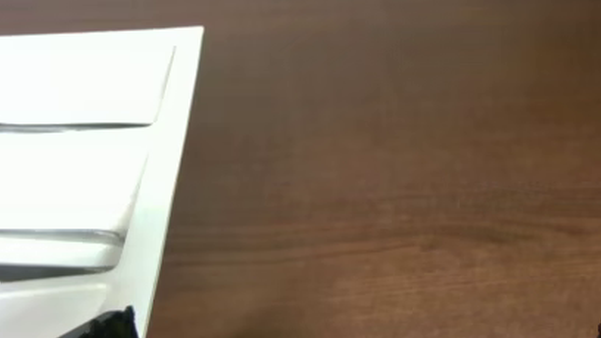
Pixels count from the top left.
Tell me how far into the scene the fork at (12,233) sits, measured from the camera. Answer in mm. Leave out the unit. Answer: 303
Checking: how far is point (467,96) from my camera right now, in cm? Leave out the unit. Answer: 38.2
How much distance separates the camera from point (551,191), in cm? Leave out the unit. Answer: 30.2
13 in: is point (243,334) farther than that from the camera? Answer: No.
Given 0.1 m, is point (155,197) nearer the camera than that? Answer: No.
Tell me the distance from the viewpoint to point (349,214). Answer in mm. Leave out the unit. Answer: 299
